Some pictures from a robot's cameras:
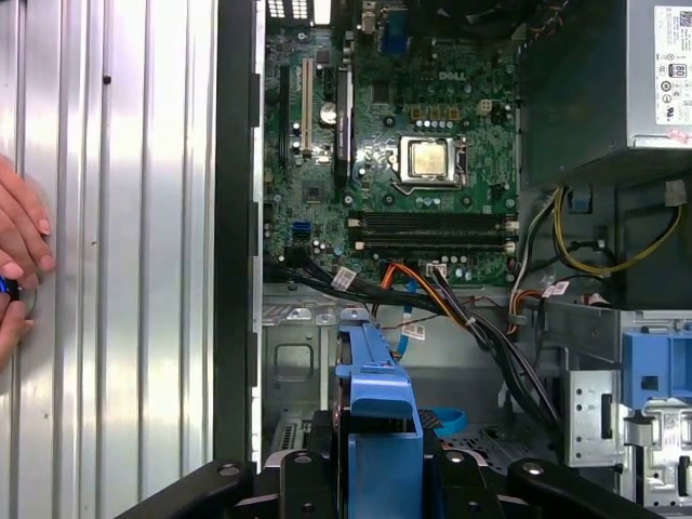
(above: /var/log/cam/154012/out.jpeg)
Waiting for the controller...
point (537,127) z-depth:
39.6 cm
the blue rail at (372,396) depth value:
11.9 cm
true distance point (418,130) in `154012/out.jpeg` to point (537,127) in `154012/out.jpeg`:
10.9 cm
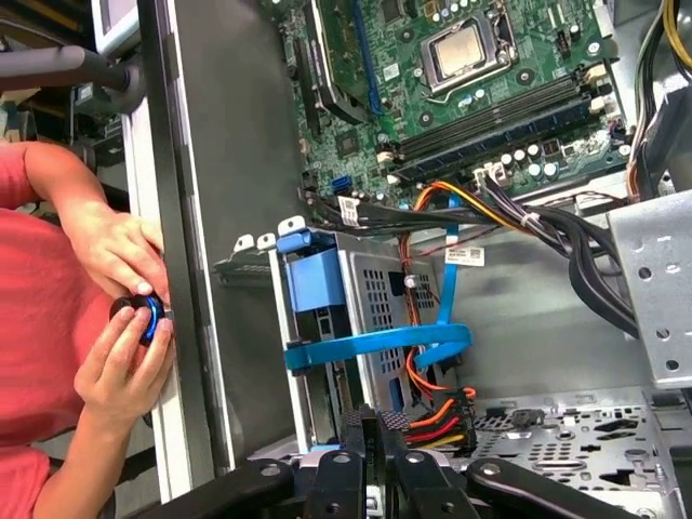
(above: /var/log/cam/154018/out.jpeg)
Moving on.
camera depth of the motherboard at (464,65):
32.0 cm
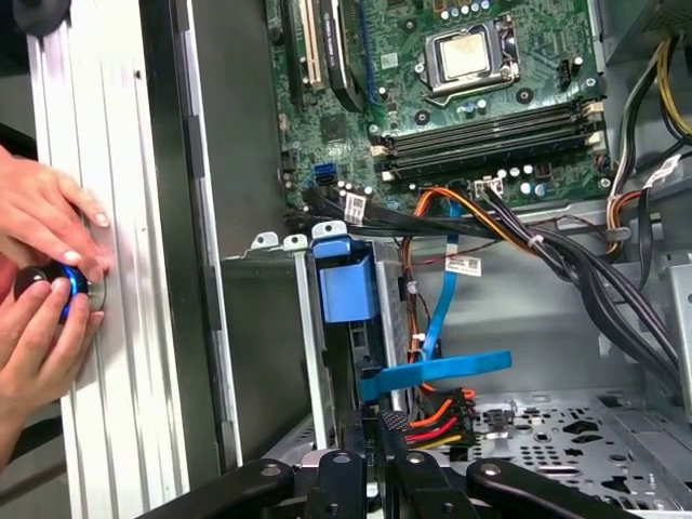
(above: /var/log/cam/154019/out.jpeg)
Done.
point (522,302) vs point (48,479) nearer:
Point (522,302)
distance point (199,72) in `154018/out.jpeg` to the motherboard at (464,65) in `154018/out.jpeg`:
19.1 cm
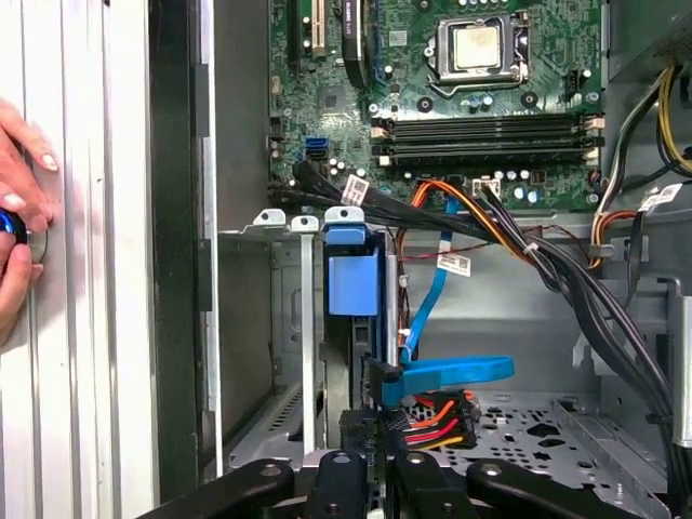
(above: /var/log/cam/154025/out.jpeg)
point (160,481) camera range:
18.8 cm
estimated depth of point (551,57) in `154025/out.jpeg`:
30.9 cm
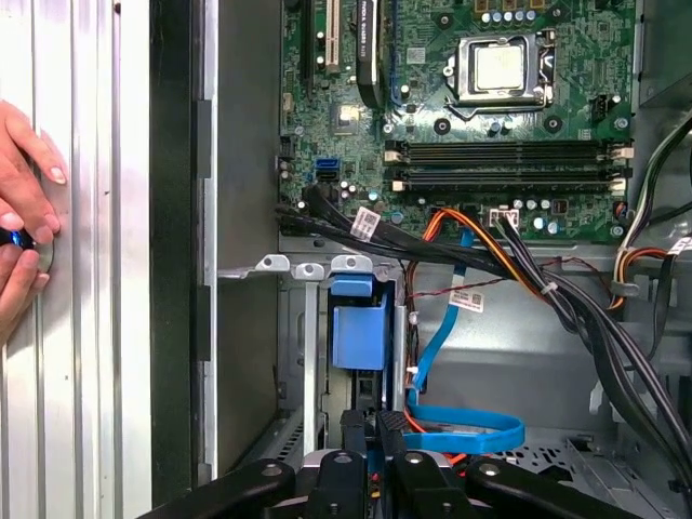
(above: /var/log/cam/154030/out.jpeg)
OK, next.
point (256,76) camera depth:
27.0 cm
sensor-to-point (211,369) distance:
18.3 cm
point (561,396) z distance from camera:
32.0 cm
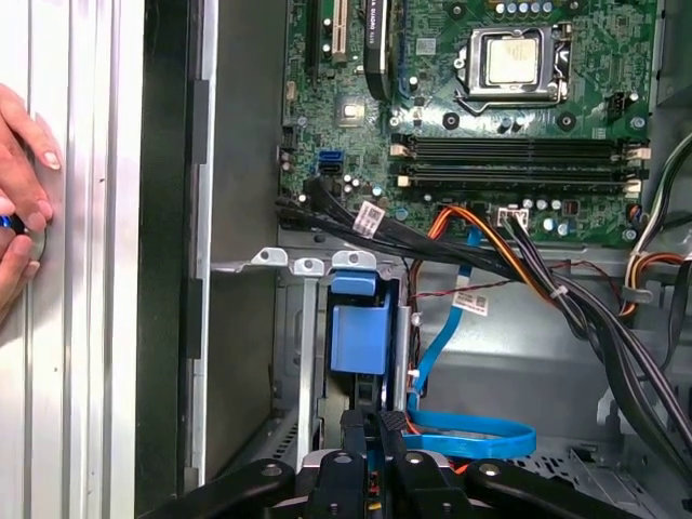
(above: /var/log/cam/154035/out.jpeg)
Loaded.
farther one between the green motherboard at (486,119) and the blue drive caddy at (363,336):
The green motherboard
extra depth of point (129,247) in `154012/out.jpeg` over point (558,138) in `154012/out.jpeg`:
5.8 cm
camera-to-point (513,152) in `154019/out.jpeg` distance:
29.6 cm
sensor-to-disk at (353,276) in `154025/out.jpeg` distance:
19.1 cm
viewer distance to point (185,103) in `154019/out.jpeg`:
21.4 cm
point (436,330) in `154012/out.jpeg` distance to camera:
43.0 cm
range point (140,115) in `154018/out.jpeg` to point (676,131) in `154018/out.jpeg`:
58.8 cm
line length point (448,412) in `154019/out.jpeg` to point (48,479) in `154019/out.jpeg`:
148.5 cm
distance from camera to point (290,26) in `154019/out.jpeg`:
35.7 cm
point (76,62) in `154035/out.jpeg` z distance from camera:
36.4 cm
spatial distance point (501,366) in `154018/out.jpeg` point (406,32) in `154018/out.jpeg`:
27.7 cm
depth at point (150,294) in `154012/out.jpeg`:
41.6 cm
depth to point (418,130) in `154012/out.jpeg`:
41.2 cm
